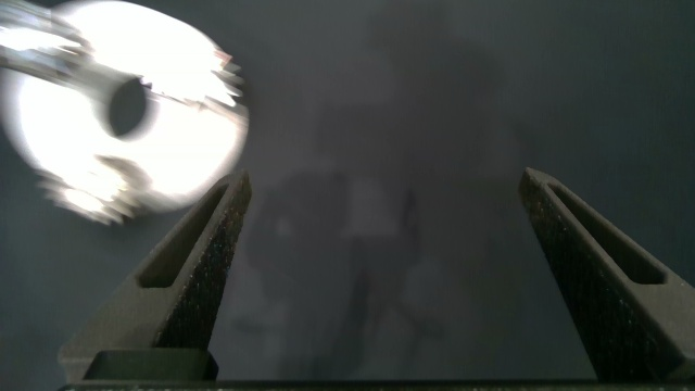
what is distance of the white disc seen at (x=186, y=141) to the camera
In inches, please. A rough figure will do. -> 10
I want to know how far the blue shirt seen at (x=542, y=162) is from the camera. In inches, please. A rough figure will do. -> not in frame
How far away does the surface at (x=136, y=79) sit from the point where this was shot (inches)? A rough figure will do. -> 10
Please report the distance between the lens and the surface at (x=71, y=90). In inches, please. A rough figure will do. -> 9
